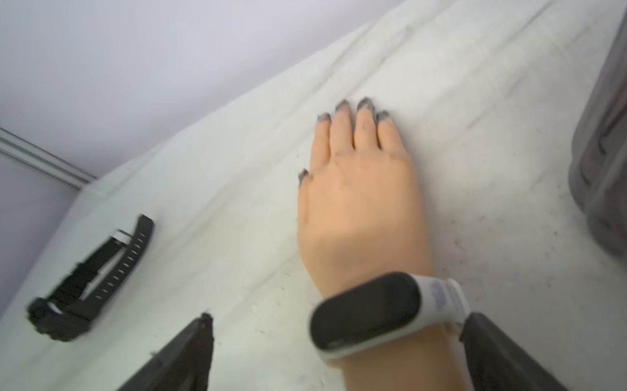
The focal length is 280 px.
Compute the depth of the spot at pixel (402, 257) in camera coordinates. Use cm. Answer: Roughly 13.0 cm
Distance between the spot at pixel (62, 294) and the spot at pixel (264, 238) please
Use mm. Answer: Roughly 258 mm
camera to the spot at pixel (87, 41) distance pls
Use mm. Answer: Roughly 406 mm
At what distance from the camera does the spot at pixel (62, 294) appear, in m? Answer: Roughly 0.337 m
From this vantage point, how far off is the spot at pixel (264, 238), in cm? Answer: Roughly 24.0 cm
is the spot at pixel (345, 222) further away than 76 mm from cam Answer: Yes
